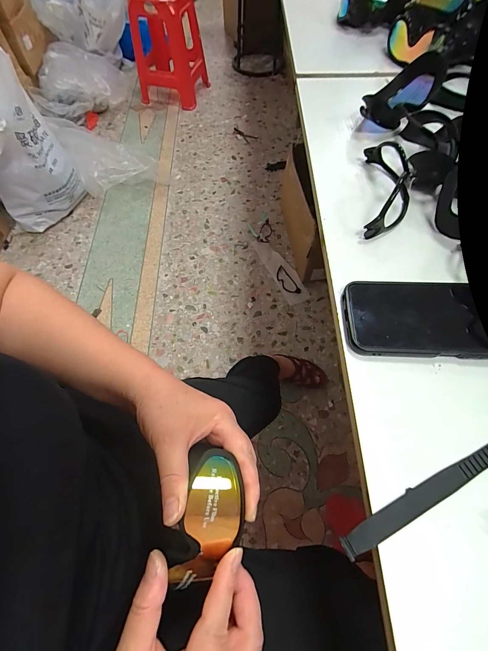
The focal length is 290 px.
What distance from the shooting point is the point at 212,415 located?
253 millimetres

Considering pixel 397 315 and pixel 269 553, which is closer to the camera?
pixel 397 315

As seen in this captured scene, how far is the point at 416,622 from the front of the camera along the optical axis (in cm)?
19.3

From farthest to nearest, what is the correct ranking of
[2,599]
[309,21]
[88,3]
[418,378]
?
[88,3], [309,21], [418,378], [2,599]

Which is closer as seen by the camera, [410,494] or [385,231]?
[410,494]

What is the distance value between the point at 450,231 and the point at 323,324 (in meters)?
0.792

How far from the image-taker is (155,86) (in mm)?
1827

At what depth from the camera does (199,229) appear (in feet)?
4.500

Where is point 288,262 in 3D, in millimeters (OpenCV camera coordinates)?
(194, -274, 1271)

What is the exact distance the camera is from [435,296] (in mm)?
292

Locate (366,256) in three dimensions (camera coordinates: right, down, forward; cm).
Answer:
(13.8, -7.9, 33.2)

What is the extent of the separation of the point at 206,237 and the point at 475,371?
1.227 meters

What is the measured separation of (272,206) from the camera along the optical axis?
4.717 feet

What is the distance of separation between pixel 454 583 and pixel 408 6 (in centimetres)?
77.6

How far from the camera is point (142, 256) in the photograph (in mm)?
1284

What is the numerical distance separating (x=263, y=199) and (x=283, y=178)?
171mm

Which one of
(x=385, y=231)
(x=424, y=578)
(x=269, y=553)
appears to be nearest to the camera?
(x=424, y=578)

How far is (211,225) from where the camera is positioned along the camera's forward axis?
1.380 meters

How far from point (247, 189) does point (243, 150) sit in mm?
320

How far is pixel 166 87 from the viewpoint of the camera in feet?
5.834

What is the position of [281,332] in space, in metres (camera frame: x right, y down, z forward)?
(0.145, 0.027, 1.128)

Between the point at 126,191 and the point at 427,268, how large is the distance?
5.027 feet

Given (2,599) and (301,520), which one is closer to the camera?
(2,599)
